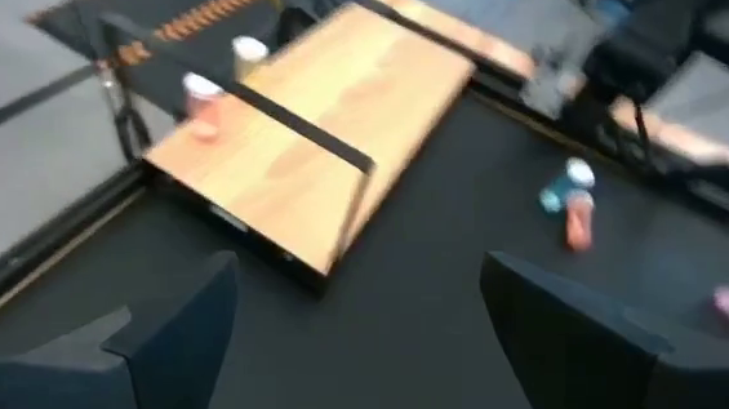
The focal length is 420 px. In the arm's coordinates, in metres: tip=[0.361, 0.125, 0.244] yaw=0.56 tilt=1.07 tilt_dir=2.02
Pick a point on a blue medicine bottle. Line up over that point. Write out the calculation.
Blue medicine bottle: pixel (577, 179)
Where the gripper would land: below the image
Offset right in the image ≈ 0.307 m
Offset up in the image ≈ 0.250 m
Image right, in the arm's axes = (cos(yaw), sin(yaw)) = (cos(0.56), sin(0.56)) = (0.847, 0.531)
Image up, in the arm's axes = (-sin(yaw), cos(yaw)) = (-0.531, 0.847)
Move = offset right · image right + offset up · image up = 0.307 · (0.847, 0.531) + 0.250 · (-0.531, 0.847) = (0.127, 0.375) m
Target = tip + move = (0.361, 0.125) + (0.127, 0.375) = (0.488, 0.500) m
Length of the move = √(0.127² + 0.375²) = 0.396 m
Lined up before moving (within 0.02 m)? 0.396 ≥ 0.02, so no
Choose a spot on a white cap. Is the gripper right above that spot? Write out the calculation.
White cap: pixel (249, 48)
Where the gripper would land: below the image
Offset right in the image ≈ -0.054 m
Offset up in the image ≈ 0.310 m
Image right, in the arm's axes = (cos(yaw), sin(yaw)) = (cos(0.56), sin(0.56)) = (0.847, 0.531)
Image up, in the arm's axes = (-sin(yaw), cos(yaw)) = (-0.531, 0.847)
Move = offset right · image right + offset up · image up = -0.054 · (0.847, 0.531) + 0.310 · (-0.531, 0.847) = (-0.210, 0.234) m
Target = tip + move = (0.361, 0.125) + (-0.210, 0.234) = (0.151, 0.359) m
Length of the move = √((-0.210)² + 0.234²) = 0.314 m
Lined up (within 0.02 m)? 0.314 ≥ 0.02, so no
